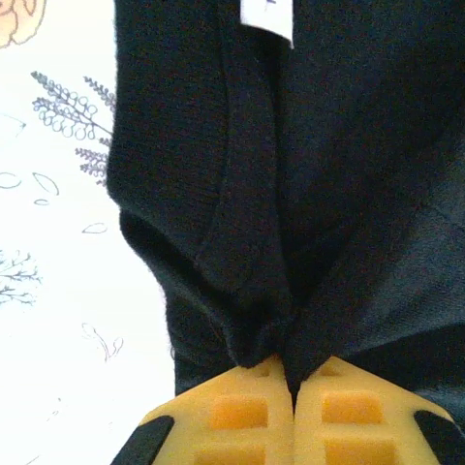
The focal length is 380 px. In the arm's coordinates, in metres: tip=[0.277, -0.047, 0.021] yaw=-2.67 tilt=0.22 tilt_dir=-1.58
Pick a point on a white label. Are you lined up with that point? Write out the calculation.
White label: pixel (266, 19)
Spot straight below the gripper: (290, 354)
Offset right in the picture ≈ -0.004 m
Offset up in the picture ≈ 0.081 m
Picture right, in the arm's axes = (cos(yaw), sin(yaw)) = (cos(-2.67), sin(-2.67)) = (-0.891, -0.454)
Picture up, in the arm's axes = (-sin(yaw), cos(yaw)) = (0.454, -0.891)
Move = offset right · picture right + offset up · picture up = -0.004 · (-0.891, -0.454) + 0.081 · (0.454, -0.891) = (0.040, -0.070) m
New position = tip + move = (0.277, -0.047) + (0.040, -0.070) = (0.317, -0.117) m
Distance to move = √(0.040² + (-0.070)²) = 0.081 m
Lined up (within 0.02 m)? 0.081 ≥ 0.02, so no
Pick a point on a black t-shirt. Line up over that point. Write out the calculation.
Black t-shirt: pixel (389, 174)
Spot straight below the gripper: (290, 354)
Offset right in the picture ≈ 0.025 m
Offset up in the picture ≈ 0.047 m
Picture right, in the arm's axes = (cos(yaw), sin(yaw)) = (cos(-2.67), sin(-2.67)) = (-0.891, -0.454)
Picture up, in the arm's axes = (-sin(yaw), cos(yaw)) = (0.454, -0.891)
Move = offset right · picture right + offset up · picture up = 0.025 · (-0.891, -0.454) + 0.047 · (0.454, -0.891) = (-0.001, -0.053) m
New position = tip + move = (0.277, -0.047) + (-0.001, -0.053) = (0.276, -0.100) m
Distance to move = √((-0.001)² + (-0.053)²) = 0.053 m
Lined up before the move (within 0.02 m)? 0.053 ≥ 0.02, so no
